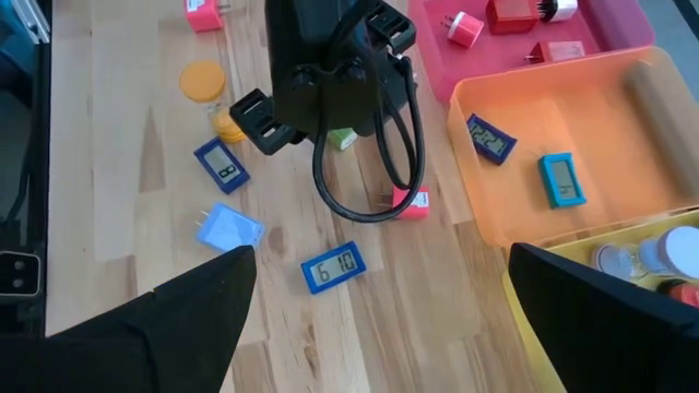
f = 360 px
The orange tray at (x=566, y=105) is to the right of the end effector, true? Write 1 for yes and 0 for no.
1
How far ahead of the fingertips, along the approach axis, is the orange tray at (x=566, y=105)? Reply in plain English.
I'd say 14.4 inches.
